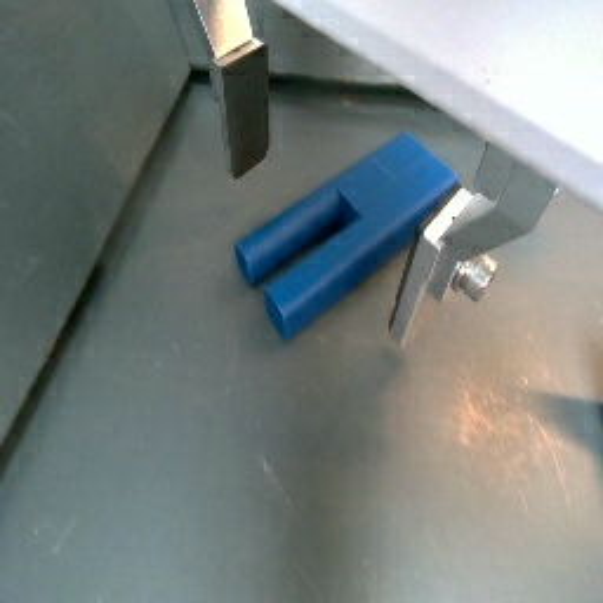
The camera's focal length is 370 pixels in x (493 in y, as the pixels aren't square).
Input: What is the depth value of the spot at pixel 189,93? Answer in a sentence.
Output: The spot at pixel 189,93 sits 23.3cm from the camera.
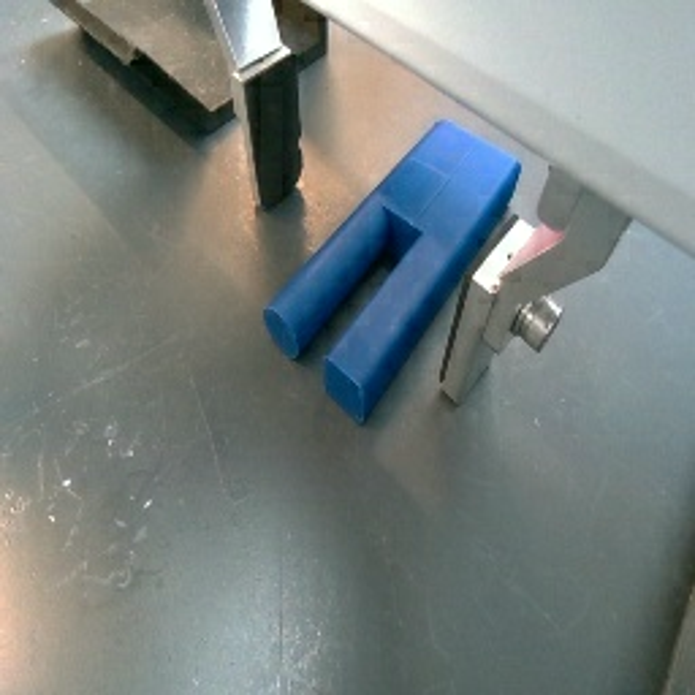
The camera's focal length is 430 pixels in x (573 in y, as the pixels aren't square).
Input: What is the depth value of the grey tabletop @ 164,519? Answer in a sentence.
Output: The grey tabletop @ 164,519 sits 11.2cm from the camera.
